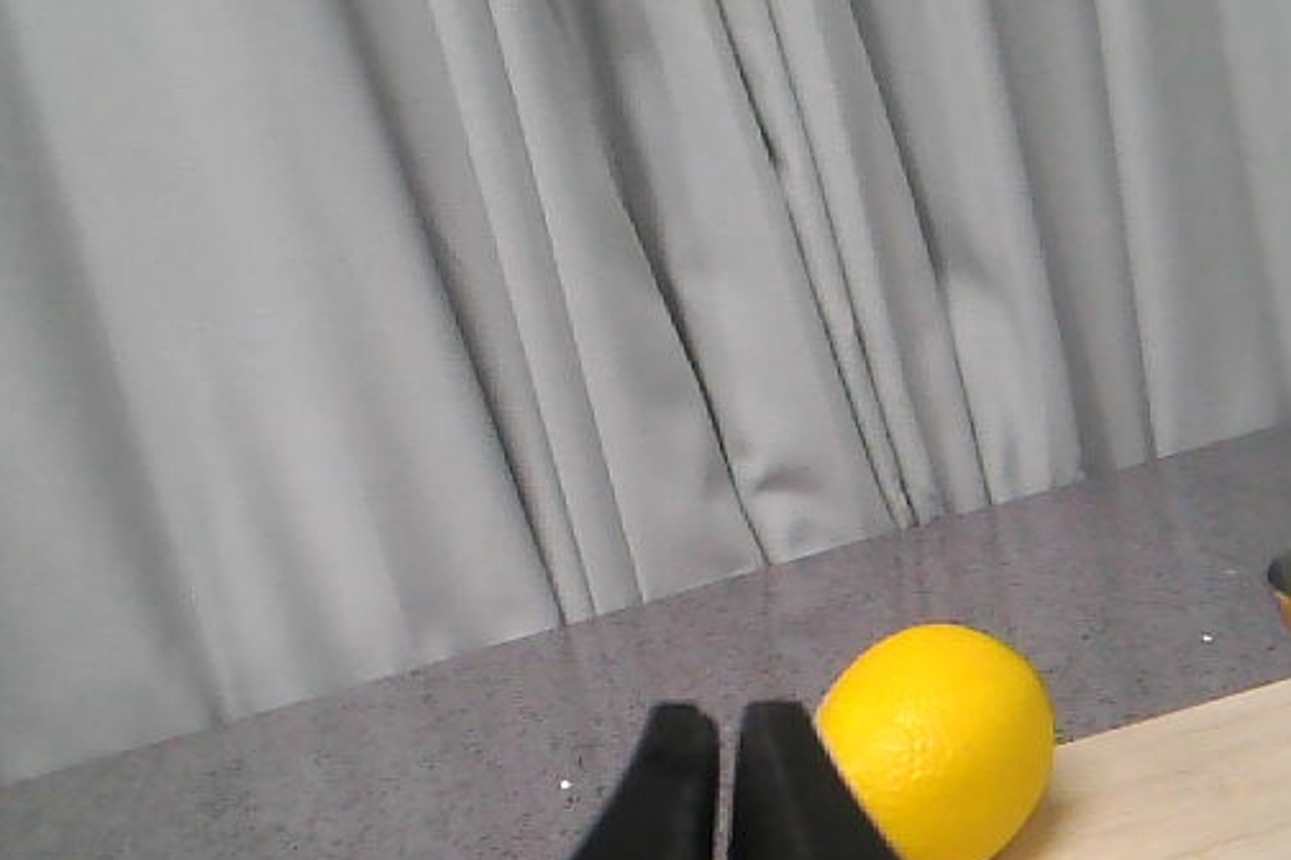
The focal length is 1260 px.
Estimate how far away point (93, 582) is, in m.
0.674
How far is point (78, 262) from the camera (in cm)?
67.3
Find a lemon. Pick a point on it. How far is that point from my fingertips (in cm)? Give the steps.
Where the fingertips would meet: at (724, 790), depth: about 11.6 cm
Lemon: at (936, 725), depth: about 35.3 cm
Ahead = object depth - fingertip depth = 35.3 - 11.6 = 23.7 cm
Right of the fingertips: about 5.8 cm
Down from the fingertips: about 4.9 cm
Distance = sqrt(ahead^2 + right^2 + down^2) = sqrt(23.7^2 + 5.8^2 + 4.9^2) = 24.9 cm
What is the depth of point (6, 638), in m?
0.664
